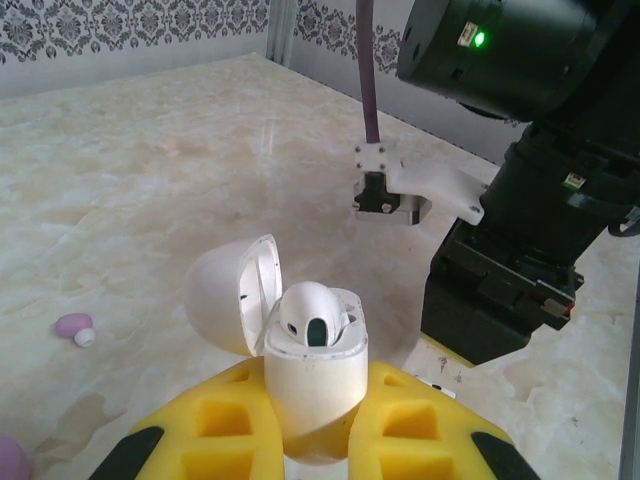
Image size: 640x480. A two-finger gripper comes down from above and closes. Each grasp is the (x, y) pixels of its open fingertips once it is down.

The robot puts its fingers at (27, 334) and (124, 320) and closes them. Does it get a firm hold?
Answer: Yes

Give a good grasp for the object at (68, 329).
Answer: [[42, 347], [110, 321]]

